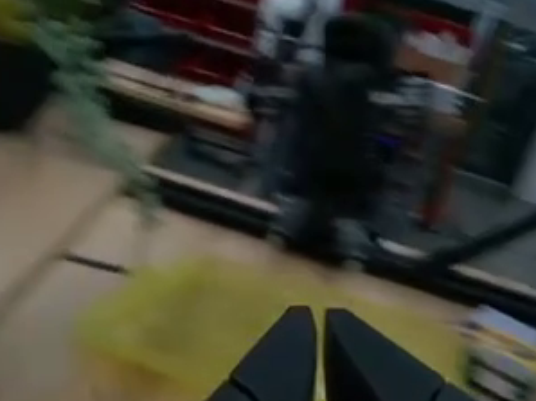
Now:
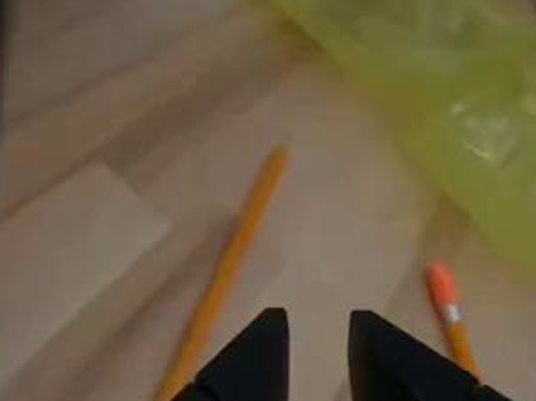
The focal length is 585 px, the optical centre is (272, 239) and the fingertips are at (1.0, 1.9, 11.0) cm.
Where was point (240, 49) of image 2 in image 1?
[101, 397]
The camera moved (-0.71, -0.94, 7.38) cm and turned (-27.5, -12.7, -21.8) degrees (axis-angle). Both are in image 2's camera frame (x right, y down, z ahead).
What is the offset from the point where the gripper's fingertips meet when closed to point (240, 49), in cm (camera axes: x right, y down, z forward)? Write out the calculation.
Same point in image 1: (101, 397)
Lens distortion: small, but there's too little parallax to triangulate reliably
Depth by eye ≈ 32.4 cm
Right of the camera = (x - centre x) × depth / focal length = (240 - 272) × 32.4 / 585 = -1.8 cm
Down from the camera = (y - centre y) × depth / focal length = (49 - 239) × 32.4 / 585 = -10.5 cm
From the fingertips = (right, down, depth) - fingertips = (-1.8, -10.5, 32.4) - (1.0, 1.9, 11.0) = (-2.8, -12.4, 21.4) cm
Between the fingers? no
